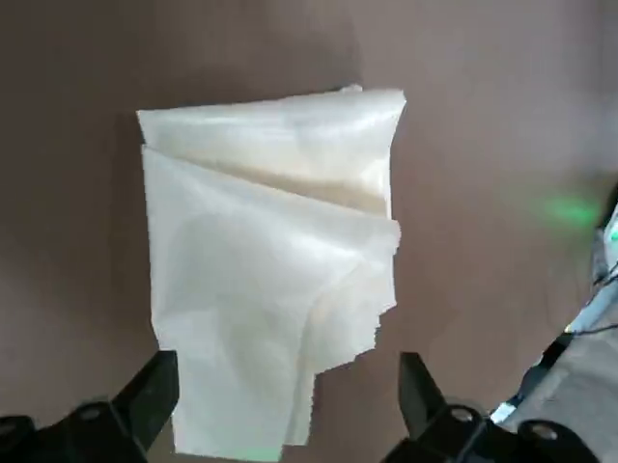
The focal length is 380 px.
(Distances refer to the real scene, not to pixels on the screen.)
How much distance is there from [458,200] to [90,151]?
35.4 centimetres

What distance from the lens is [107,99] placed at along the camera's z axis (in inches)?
8.61

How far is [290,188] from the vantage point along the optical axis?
250 millimetres

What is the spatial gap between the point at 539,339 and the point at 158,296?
2.235ft

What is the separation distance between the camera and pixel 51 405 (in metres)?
0.255

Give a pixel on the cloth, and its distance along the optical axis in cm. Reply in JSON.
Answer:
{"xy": [270, 290], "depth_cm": 23.9}

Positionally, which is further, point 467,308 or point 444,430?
point 467,308

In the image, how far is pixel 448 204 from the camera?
1.340ft

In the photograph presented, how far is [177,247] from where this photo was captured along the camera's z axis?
0.222 m

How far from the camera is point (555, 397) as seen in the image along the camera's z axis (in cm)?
108.7

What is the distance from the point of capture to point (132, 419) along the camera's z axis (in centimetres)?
10.7

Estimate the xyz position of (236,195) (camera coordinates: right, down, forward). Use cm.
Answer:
(-4.3, -2.4, 21.9)

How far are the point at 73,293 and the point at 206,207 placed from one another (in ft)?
0.357

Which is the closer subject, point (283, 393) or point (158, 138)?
point (158, 138)

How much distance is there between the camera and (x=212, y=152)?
0.744ft

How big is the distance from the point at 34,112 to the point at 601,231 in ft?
2.633

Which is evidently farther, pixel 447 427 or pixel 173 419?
pixel 173 419

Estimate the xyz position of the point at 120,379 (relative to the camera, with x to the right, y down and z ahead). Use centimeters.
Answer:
(-14.0, 10.5, 27.4)
